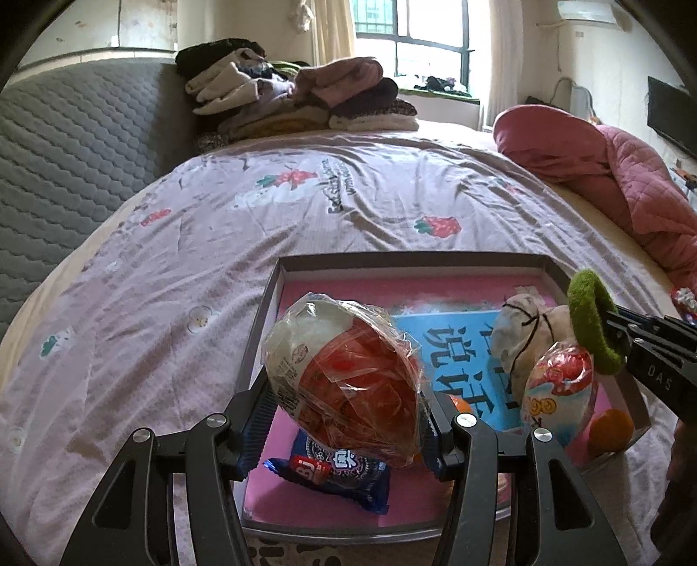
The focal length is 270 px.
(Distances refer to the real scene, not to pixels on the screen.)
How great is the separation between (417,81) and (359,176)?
8.908 feet

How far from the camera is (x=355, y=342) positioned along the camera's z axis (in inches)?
3.47

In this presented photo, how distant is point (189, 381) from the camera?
179 mm

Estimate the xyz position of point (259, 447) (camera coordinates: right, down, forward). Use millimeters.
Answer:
(-29, 51, 78)

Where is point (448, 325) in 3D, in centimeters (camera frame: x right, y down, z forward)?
(8.7, 2.2, 21.5)

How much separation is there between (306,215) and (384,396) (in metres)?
0.320

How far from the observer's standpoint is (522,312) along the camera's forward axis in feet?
0.553

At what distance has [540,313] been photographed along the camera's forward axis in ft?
0.527

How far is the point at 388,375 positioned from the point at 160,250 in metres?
0.373

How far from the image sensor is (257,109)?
2.893ft

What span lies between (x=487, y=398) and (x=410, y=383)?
11.7cm

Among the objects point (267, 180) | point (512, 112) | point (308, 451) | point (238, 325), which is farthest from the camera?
point (512, 112)

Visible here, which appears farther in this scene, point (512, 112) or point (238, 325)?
point (512, 112)

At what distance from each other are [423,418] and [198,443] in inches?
2.77

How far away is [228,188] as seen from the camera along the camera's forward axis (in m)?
0.452

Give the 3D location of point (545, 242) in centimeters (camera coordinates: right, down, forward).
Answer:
(29.7, -8.3, 31.1)

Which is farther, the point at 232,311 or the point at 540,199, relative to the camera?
the point at 540,199

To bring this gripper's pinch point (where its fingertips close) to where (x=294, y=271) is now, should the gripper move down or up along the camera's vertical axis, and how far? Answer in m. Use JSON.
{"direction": "up", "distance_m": 0.061}

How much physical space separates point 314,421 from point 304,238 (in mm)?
262

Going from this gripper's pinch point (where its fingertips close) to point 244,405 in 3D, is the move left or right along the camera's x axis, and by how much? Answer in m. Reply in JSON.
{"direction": "left", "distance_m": 0.033}

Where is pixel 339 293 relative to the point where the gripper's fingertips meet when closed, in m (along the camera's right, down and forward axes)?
(-0.005, -0.039, 0.117)

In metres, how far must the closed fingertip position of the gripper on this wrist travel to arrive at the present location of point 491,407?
0.113

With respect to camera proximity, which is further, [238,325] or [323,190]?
[323,190]

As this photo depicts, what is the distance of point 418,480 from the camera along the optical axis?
127 mm

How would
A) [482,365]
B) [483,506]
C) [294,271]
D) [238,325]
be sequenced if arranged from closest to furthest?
[483,506]
[482,365]
[238,325]
[294,271]

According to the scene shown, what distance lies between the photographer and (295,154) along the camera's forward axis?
59.6 cm

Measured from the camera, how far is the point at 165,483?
0.053 m
